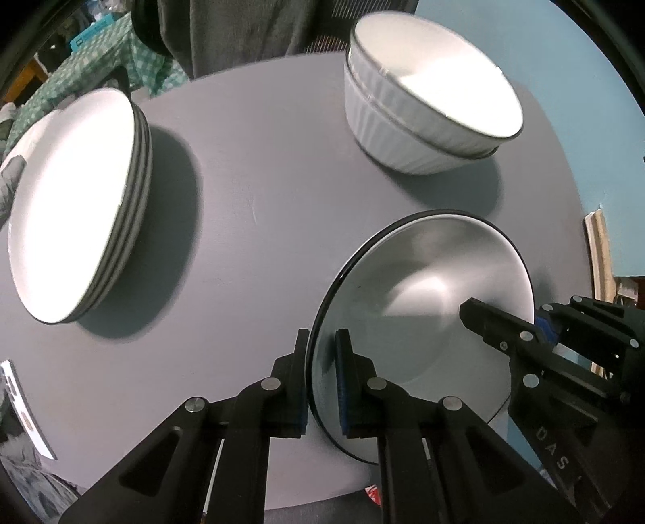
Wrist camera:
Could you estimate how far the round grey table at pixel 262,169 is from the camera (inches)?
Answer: 6.1 in
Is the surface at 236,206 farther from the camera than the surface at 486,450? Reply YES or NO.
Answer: YES
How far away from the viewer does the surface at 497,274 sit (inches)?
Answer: 4.3 in
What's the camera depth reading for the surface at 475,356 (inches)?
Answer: 4.9 in
